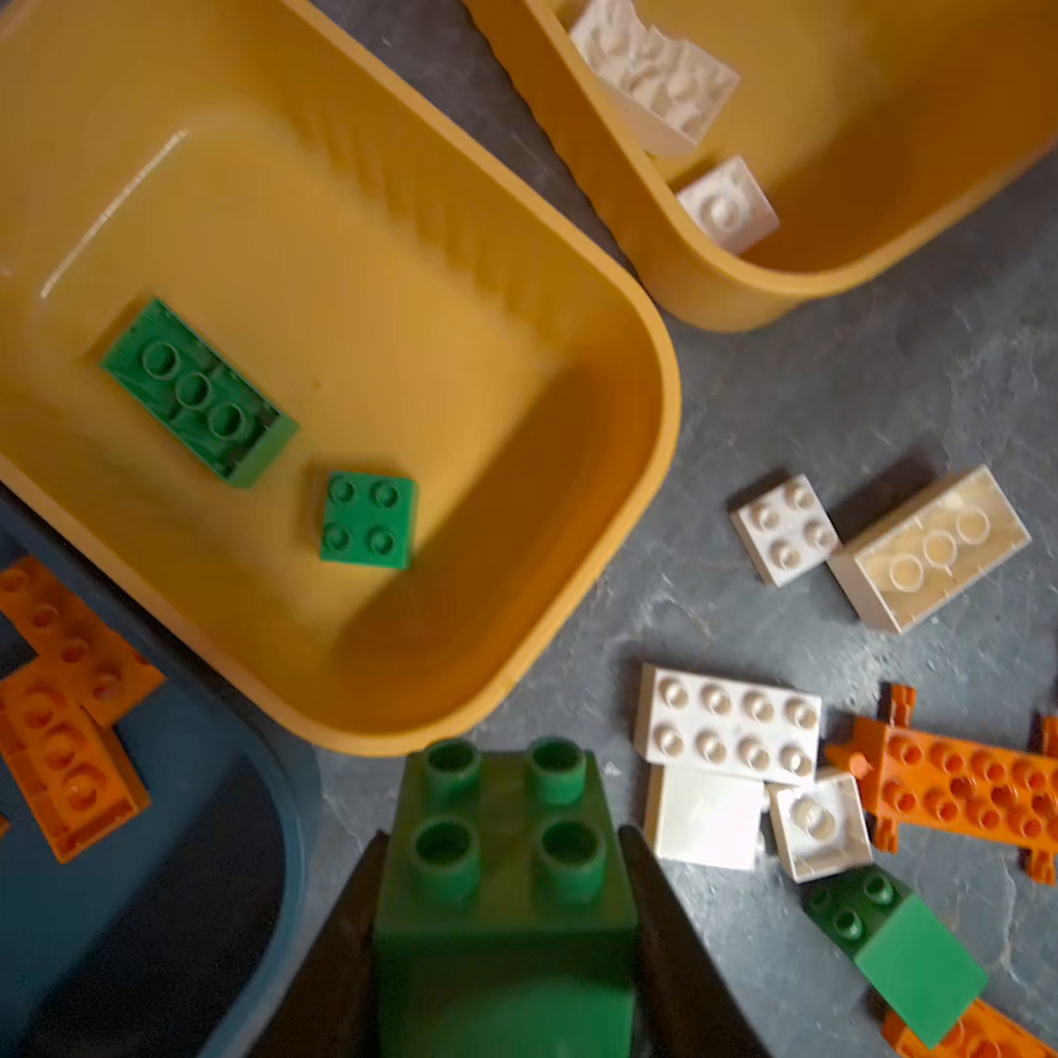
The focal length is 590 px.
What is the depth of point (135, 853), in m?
0.225
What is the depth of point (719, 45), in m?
0.259
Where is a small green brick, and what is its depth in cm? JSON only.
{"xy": [864, 909], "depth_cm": 21.6}
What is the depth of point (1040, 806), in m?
0.225
